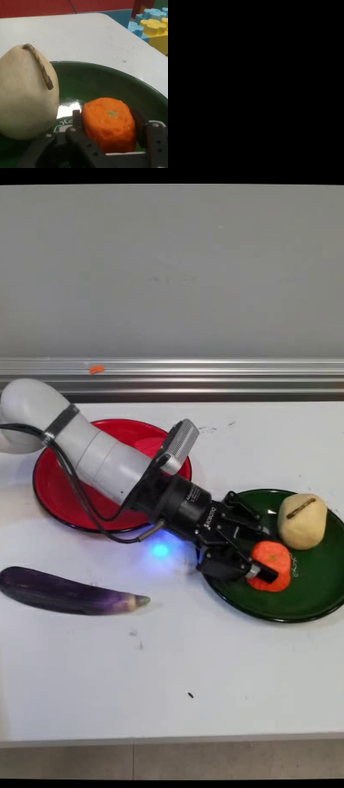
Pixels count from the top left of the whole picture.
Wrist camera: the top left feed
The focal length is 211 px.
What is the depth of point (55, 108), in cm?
19.3
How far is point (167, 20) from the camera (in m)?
1.176
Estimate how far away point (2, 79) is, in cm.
17.3
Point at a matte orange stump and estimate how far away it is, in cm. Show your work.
Location: (109, 122)
Edge pixels: (84, 126), (135, 123)
Apparent size = √((135 − 84)² + (126 − 123)²) = 51 px
Physical size ≈ 4.1 cm
Distance = focal length × physical size / apparent size = 211 × 4.1 / 51 = 17.0 cm
